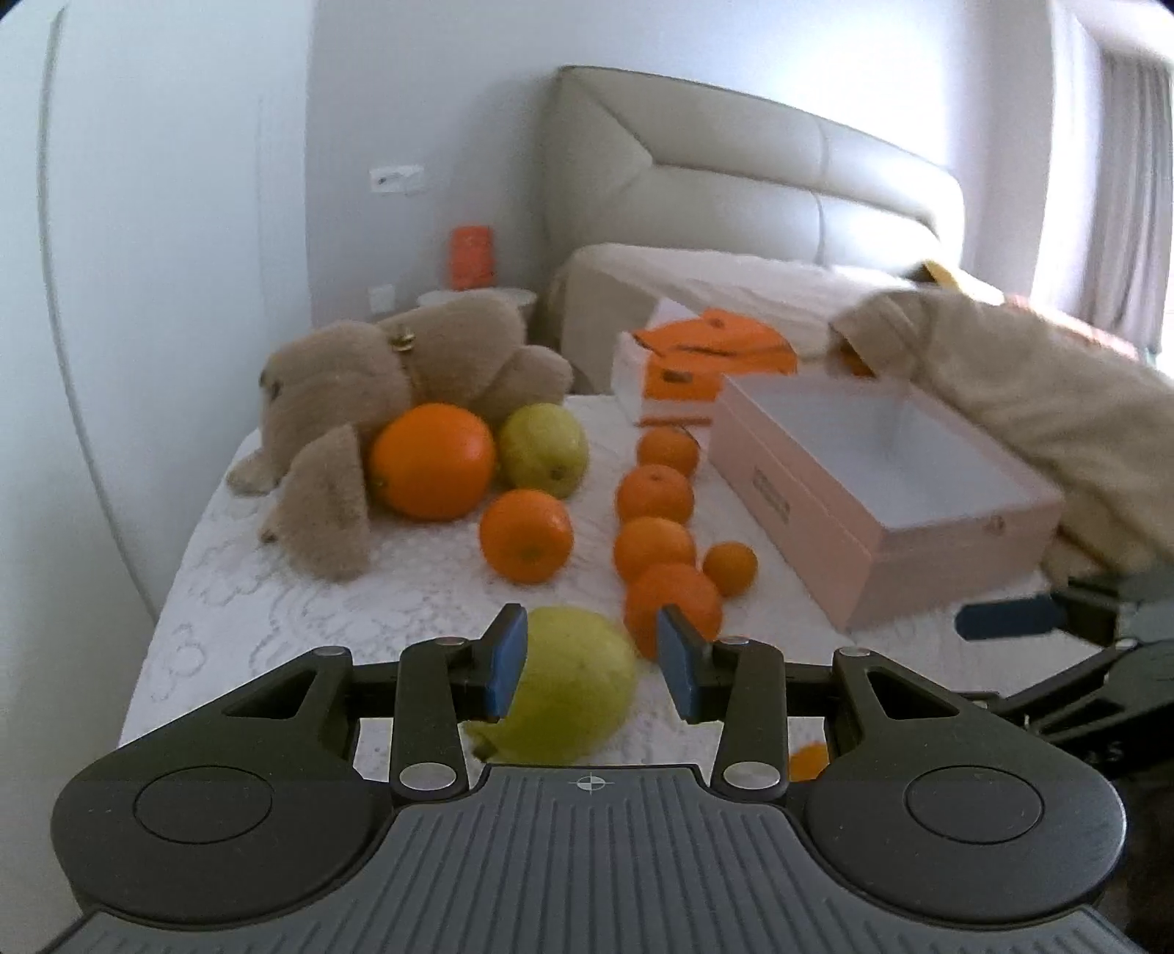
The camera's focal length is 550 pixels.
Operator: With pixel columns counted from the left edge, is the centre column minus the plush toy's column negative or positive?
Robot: Positive.
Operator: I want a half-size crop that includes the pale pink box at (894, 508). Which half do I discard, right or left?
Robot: Left.
